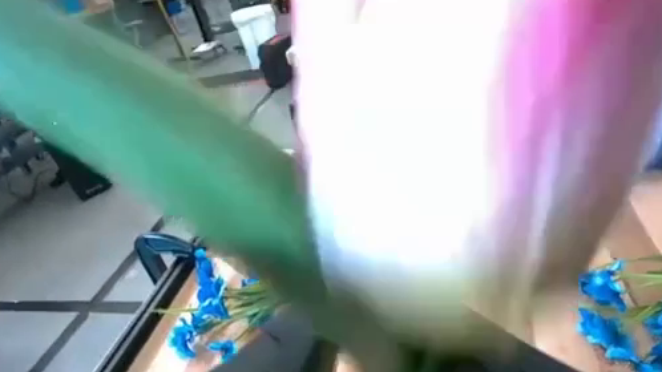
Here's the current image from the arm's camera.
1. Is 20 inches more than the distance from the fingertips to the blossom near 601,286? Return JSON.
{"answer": true}
